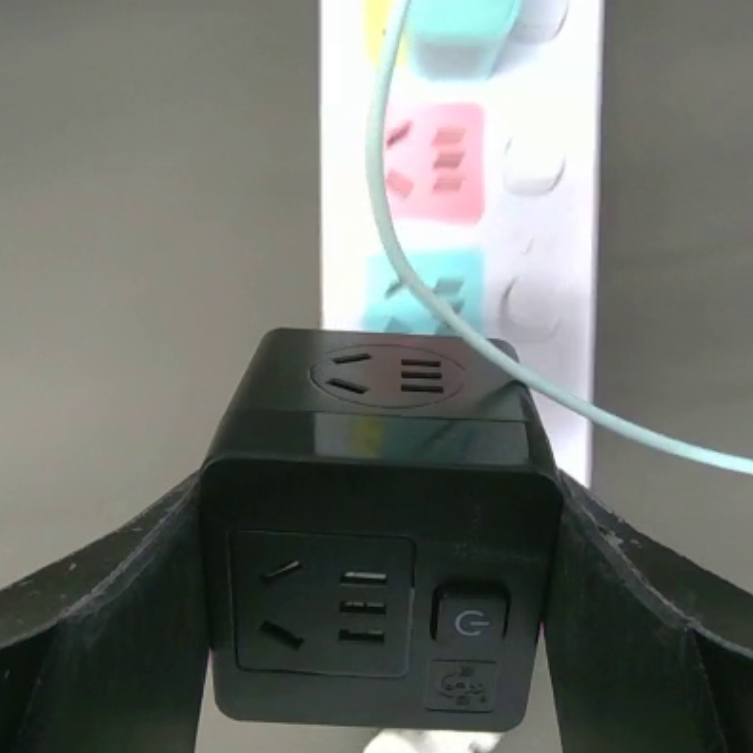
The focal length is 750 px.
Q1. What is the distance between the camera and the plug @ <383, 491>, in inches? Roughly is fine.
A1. 5 inches

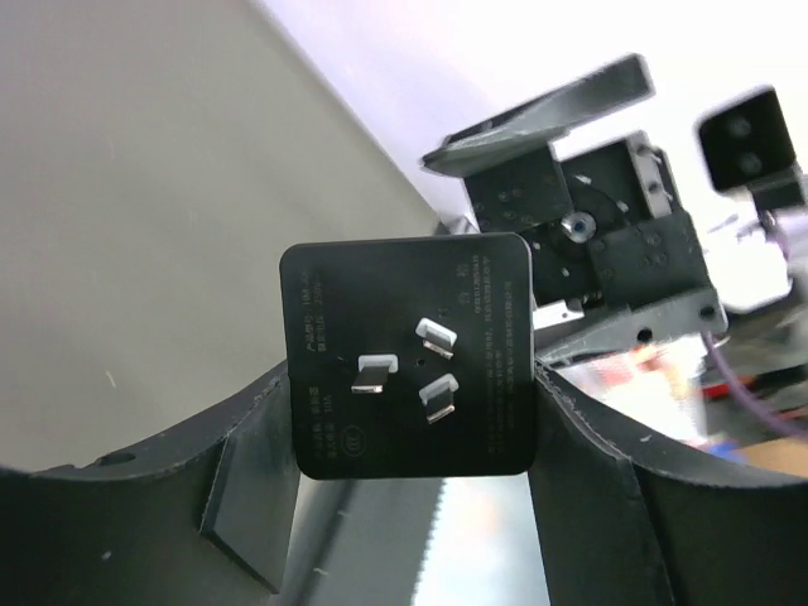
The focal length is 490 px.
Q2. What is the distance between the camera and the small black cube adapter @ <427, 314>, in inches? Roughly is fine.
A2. 5 inches

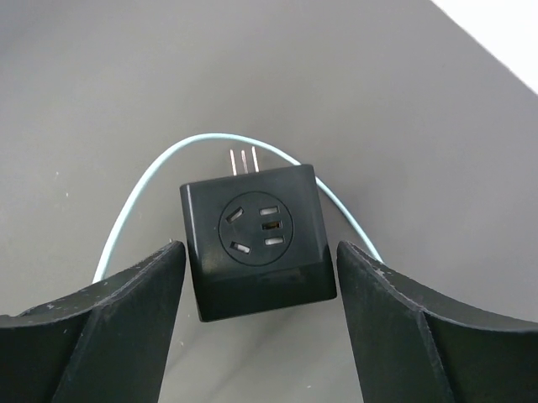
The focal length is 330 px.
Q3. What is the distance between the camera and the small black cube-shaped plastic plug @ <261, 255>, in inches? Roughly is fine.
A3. 5 inches

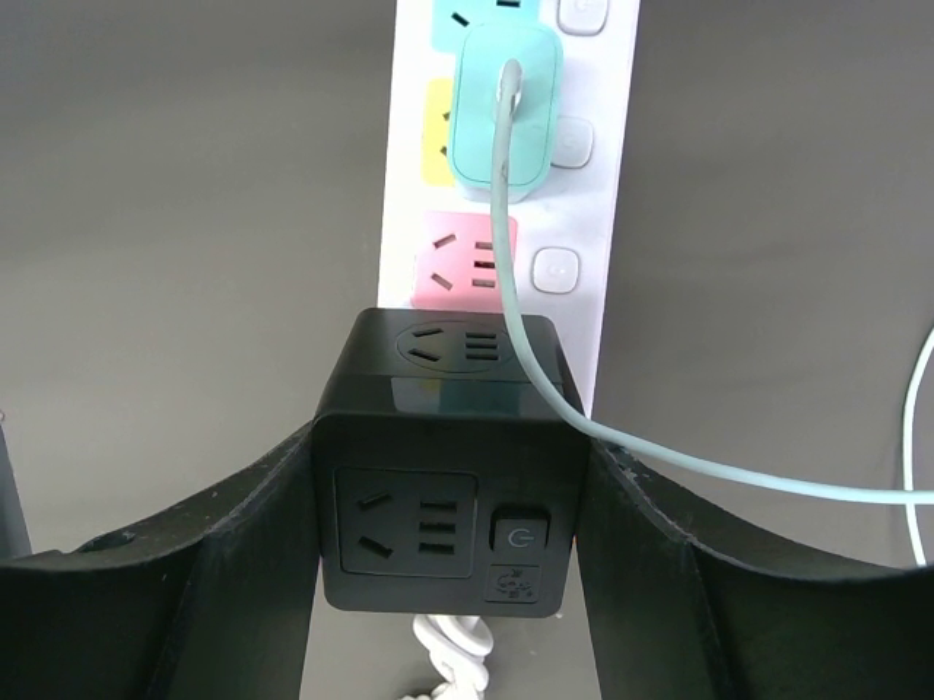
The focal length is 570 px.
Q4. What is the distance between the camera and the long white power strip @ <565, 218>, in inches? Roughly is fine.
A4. 7 inches

